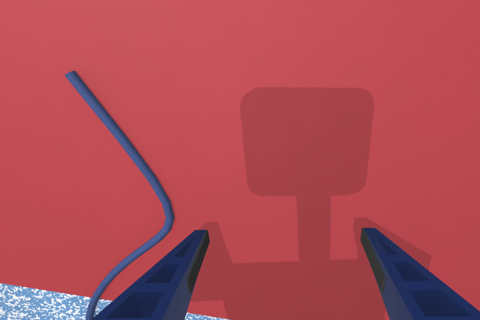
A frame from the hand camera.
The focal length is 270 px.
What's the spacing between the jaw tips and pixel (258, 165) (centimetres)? 3.0
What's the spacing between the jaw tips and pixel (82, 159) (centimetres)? 8.4
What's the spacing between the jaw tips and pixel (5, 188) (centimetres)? 11.4
